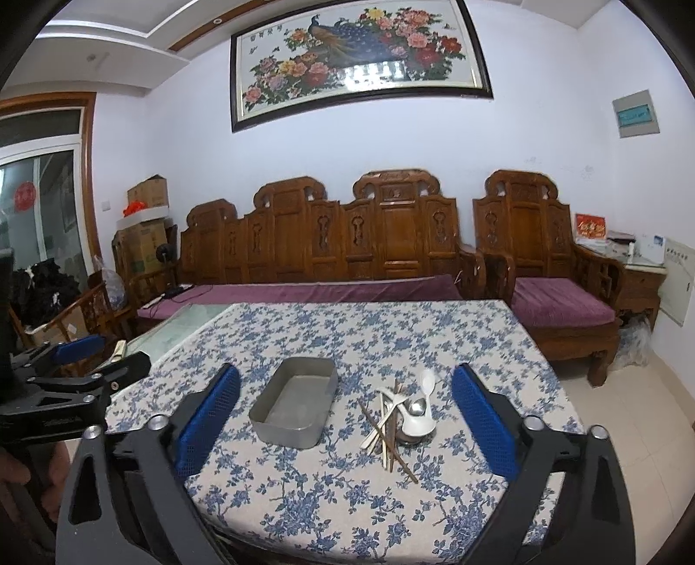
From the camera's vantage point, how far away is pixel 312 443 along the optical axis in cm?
38.4

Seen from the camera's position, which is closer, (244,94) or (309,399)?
(309,399)

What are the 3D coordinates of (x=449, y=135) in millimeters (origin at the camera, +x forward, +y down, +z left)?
(1367, -896, -619)

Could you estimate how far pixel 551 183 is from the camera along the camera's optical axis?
1.240 meters

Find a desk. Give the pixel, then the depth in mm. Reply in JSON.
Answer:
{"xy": [434, 339], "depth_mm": 681}

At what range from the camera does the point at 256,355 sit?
27.08 inches

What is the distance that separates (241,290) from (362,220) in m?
0.888

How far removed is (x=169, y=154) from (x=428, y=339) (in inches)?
99.98

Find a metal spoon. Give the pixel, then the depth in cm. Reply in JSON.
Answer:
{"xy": [418, 407], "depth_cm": 43.4}

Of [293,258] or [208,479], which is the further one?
[293,258]

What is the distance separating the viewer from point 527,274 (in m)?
1.358

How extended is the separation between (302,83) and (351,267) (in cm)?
132.5

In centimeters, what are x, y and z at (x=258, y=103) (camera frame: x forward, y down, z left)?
(153.9, -129.6, 63.1)

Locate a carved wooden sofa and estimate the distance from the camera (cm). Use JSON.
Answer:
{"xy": [330, 243], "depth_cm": 164.6}

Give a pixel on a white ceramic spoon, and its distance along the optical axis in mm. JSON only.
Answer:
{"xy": [428, 385], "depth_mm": 499}

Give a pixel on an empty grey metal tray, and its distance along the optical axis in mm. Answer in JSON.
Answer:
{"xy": [295, 408], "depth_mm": 480}

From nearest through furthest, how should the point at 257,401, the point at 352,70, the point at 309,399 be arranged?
the point at 257,401
the point at 309,399
the point at 352,70

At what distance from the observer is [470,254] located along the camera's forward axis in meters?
1.035

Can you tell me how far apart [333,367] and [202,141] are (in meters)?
2.125

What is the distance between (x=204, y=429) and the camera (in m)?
0.078

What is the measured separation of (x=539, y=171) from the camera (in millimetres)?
1264

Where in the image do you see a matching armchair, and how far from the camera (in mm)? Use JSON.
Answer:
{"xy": [543, 260], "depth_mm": 1313}

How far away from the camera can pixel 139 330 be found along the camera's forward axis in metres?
1.548
